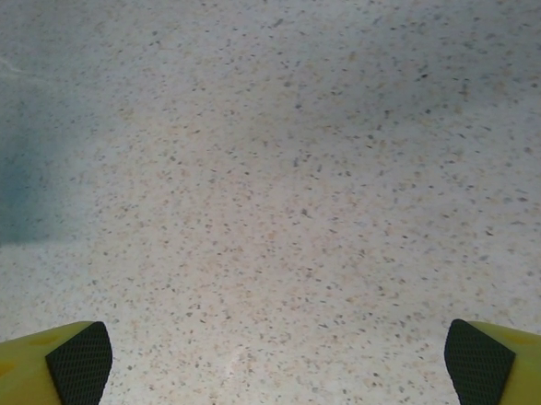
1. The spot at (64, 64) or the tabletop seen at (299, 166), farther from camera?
The spot at (64, 64)
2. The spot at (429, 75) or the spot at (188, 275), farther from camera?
The spot at (188, 275)
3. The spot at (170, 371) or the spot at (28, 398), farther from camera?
The spot at (170, 371)
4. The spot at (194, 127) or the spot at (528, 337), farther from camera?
The spot at (194, 127)
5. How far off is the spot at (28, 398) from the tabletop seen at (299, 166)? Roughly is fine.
18 centimetres
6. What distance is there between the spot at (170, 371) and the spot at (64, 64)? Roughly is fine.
29 centimetres
